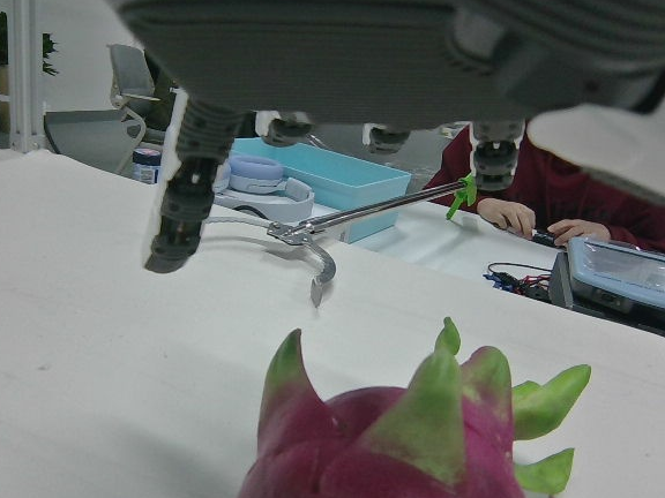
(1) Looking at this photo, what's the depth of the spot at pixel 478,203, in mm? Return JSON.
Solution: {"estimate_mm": 1240}
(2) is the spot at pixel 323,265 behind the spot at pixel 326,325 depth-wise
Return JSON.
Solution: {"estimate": true}
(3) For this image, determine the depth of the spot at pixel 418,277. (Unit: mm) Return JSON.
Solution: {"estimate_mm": 566}
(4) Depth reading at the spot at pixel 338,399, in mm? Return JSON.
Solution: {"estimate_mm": 195}
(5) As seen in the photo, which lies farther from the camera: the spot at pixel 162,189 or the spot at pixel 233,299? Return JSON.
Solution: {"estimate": "spot at pixel 233,299"}
